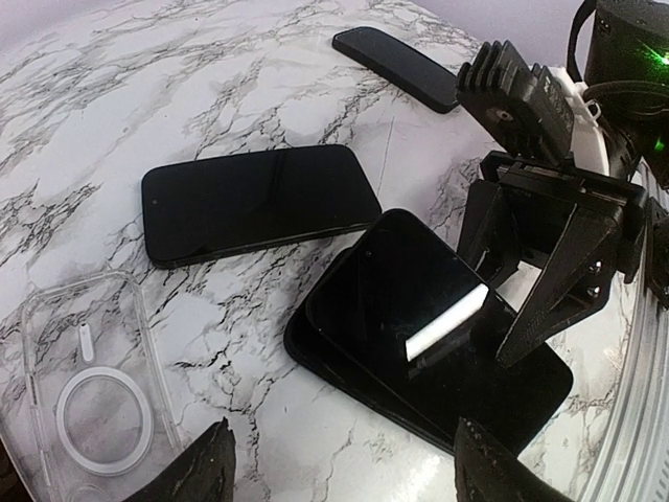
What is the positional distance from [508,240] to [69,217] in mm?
274

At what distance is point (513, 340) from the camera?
0.14m

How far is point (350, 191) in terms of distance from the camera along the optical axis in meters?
0.23

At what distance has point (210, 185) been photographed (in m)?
0.20

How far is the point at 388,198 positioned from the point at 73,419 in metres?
0.24

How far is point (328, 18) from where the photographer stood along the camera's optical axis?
376mm

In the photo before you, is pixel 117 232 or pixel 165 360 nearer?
pixel 165 360

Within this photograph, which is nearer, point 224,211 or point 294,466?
point 294,466

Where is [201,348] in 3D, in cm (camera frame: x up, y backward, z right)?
(-4.6, -16.7, -7.1)

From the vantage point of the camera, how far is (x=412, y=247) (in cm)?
17.5

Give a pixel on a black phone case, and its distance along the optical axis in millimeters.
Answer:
[314, 354], 170 millimeters

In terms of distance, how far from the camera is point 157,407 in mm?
147

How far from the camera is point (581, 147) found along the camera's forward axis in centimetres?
16.1

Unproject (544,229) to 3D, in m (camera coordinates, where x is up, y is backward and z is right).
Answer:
(0.016, -0.173, 0.112)

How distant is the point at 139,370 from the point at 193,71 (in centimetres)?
25.6

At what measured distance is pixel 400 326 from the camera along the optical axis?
16.6 centimetres

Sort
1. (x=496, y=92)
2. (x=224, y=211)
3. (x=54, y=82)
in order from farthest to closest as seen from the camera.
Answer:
1. (x=54, y=82)
2. (x=224, y=211)
3. (x=496, y=92)

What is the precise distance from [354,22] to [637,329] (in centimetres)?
47.1
